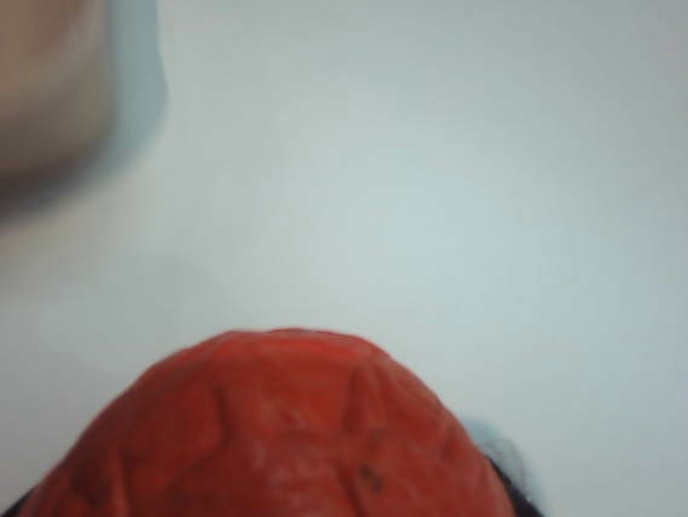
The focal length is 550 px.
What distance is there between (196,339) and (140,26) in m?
0.148

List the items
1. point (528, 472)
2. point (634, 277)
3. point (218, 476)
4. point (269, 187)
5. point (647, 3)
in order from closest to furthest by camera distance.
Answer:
point (218, 476)
point (528, 472)
point (634, 277)
point (269, 187)
point (647, 3)

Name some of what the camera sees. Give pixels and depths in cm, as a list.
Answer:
- orange (270, 451): 7.3 cm

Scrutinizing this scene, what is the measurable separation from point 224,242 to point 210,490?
127 millimetres

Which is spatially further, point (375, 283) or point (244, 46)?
point (244, 46)

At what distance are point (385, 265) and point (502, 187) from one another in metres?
0.051

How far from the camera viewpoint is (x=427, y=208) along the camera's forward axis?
0.627 feet

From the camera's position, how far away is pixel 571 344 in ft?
0.552

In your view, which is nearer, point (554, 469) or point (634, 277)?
point (554, 469)

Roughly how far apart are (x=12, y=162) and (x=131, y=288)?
6.1 centimetres

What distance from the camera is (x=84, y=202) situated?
0.200 m

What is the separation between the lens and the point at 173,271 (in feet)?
0.609

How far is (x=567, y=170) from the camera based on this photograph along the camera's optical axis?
0.195m

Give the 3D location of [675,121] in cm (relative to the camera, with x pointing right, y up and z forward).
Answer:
(12.0, 4.9, 20.1)

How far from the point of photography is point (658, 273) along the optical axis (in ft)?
0.579

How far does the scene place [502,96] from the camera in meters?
0.210

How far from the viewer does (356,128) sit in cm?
20.8

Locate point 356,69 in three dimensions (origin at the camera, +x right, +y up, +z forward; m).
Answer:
(0.005, 0.076, 0.220)
